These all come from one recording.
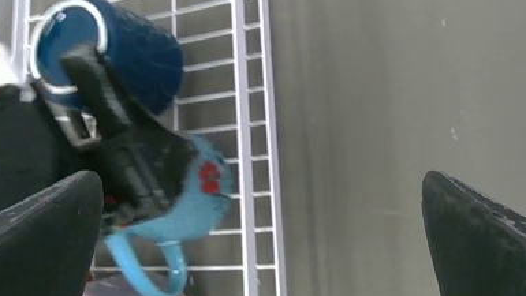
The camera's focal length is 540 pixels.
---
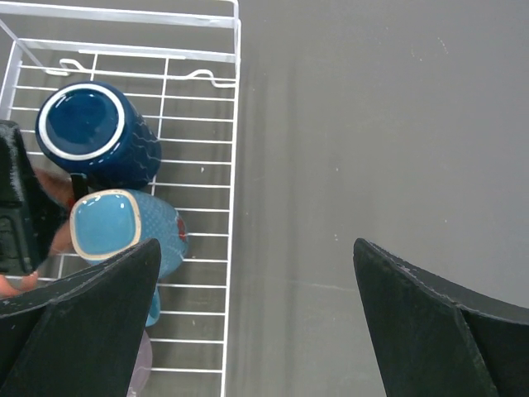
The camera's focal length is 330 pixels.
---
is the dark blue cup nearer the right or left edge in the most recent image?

left

